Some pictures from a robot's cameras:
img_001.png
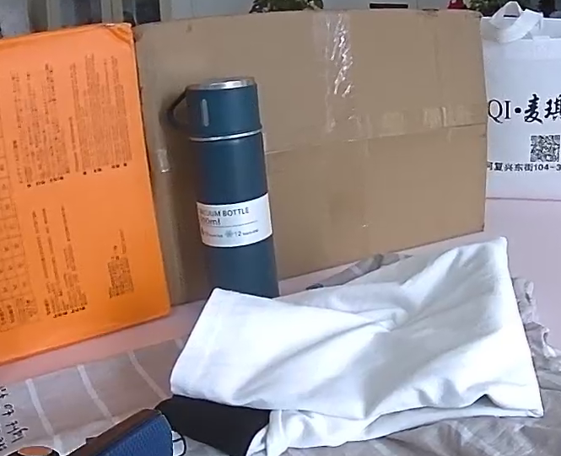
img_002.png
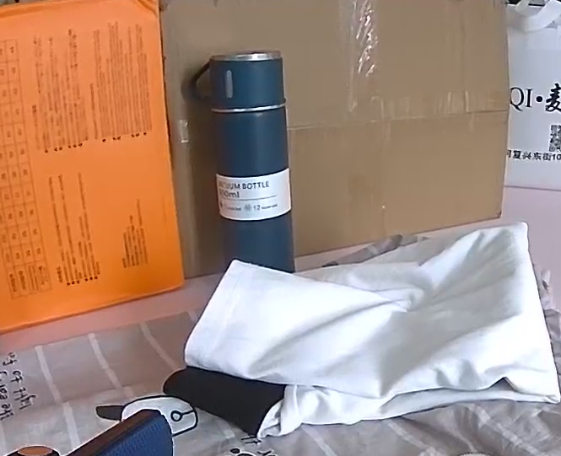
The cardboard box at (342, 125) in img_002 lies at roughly 659 mm from the camera.
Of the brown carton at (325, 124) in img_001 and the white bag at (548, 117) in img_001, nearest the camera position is the brown carton.
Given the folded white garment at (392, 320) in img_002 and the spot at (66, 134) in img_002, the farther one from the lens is the spot at (66, 134) in img_002.
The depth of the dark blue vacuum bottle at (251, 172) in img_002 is 552 mm.
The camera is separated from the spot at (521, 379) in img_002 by 351 mm.
